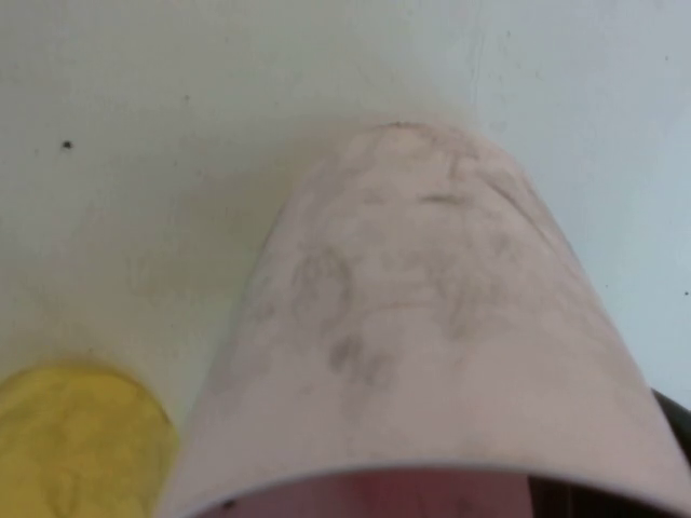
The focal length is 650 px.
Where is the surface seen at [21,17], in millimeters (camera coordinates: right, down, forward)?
(-72, -56, 147)

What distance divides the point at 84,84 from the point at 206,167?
0.109ft

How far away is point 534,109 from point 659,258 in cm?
5.5

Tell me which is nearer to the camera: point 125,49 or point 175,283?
point 125,49

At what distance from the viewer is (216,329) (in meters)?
0.181

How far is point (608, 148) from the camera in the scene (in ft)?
0.519

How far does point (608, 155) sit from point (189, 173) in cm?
10.2

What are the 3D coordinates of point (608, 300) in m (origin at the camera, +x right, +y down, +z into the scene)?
(0.073, 0.009, 0.178)

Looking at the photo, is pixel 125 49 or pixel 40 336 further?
pixel 40 336

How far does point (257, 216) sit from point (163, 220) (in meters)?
0.024

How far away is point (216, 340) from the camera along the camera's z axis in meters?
0.182

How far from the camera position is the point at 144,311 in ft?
0.581

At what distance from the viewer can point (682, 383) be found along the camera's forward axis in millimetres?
192

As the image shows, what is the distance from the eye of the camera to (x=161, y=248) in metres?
0.170

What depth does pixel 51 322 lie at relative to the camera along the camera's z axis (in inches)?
6.90

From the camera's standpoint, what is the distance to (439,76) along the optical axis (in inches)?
5.93
